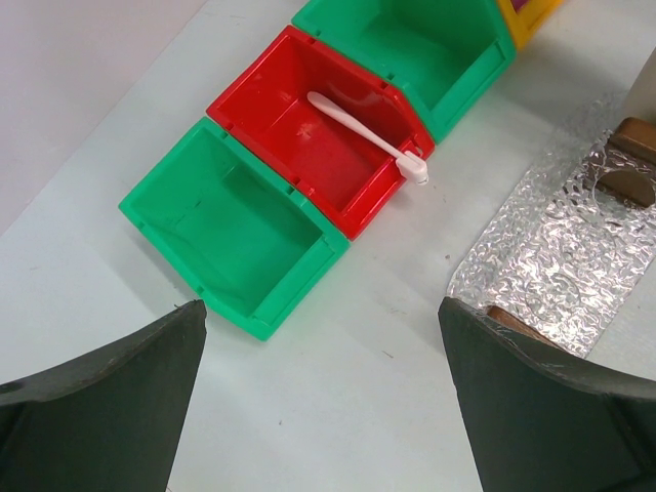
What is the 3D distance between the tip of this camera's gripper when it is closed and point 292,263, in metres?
0.257

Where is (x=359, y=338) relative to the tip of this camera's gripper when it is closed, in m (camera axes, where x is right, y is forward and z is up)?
(0.028, 0.222, -0.066)

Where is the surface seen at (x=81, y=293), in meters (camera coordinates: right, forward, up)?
(-0.286, 0.454, -0.051)

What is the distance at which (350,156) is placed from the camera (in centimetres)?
41.9

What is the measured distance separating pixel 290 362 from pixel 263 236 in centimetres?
13.1

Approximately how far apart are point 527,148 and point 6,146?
55.6 centimetres

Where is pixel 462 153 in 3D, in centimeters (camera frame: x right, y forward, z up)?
(13.0, 39.6, 9.5)

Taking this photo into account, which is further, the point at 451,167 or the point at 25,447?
the point at 451,167

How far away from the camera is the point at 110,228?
46.8 centimetres

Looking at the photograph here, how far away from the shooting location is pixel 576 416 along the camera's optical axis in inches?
2.60

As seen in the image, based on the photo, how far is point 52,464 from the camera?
6.6cm

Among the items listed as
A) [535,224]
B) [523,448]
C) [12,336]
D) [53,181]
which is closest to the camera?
[523,448]

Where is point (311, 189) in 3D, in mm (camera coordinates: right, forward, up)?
(-17, 337, 50)

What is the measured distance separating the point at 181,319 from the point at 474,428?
3.64 inches

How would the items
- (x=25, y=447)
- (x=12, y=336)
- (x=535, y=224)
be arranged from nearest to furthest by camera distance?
1. (x=25, y=447)
2. (x=535, y=224)
3. (x=12, y=336)

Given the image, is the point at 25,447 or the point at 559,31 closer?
the point at 25,447

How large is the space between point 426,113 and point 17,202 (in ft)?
1.626

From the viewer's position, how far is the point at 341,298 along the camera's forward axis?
0.385 m

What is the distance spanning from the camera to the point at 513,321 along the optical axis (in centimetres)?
27.3

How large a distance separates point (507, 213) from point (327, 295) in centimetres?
18.6

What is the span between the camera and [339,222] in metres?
0.352

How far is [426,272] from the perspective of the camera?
374 mm

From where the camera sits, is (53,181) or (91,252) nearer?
(91,252)

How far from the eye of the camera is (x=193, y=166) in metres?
0.402

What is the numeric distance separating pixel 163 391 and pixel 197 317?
3.1 centimetres

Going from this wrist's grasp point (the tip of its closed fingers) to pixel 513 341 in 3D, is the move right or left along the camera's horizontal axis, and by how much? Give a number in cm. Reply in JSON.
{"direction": "right", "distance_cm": 4.6}

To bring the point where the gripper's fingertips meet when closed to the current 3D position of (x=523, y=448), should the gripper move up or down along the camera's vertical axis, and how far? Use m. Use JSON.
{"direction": "down", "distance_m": 0.025}
